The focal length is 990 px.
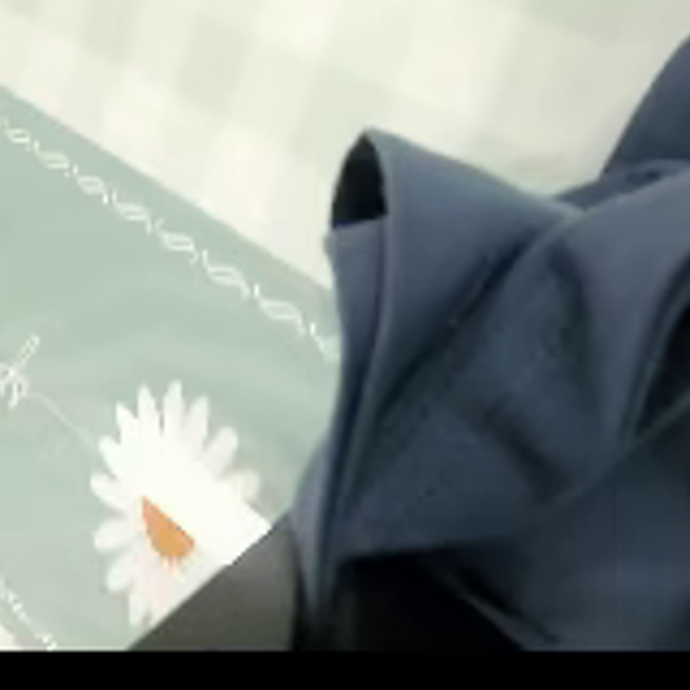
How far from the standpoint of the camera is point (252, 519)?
1.421 feet

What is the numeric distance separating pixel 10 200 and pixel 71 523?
0.18 m

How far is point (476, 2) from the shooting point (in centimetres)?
35.6

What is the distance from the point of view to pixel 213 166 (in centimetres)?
44.4

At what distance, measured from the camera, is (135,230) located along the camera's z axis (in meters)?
0.48

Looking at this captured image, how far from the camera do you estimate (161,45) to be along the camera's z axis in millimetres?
465

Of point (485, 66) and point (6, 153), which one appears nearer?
point (485, 66)

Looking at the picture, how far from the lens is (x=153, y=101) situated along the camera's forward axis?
0.47 metres

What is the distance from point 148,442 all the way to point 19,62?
0.750 ft

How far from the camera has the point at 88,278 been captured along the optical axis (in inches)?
19.86

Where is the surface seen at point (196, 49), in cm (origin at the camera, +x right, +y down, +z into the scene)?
(-6.8, -13.5, 45.0)

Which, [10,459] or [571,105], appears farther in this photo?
[10,459]

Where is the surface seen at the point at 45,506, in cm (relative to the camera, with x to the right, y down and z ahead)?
(-16.3, 8.8, 53.4)

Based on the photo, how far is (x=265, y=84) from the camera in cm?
42.3

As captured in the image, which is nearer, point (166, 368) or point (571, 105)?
point (571, 105)

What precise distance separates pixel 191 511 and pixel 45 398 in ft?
0.42

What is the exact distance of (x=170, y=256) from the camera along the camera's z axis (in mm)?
463

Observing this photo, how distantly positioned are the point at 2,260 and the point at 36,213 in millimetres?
43

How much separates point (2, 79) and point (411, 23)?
0.28m

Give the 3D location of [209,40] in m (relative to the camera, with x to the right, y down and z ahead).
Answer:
(-0.061, -0.137, 0.444)

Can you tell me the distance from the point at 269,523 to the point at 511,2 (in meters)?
0.23
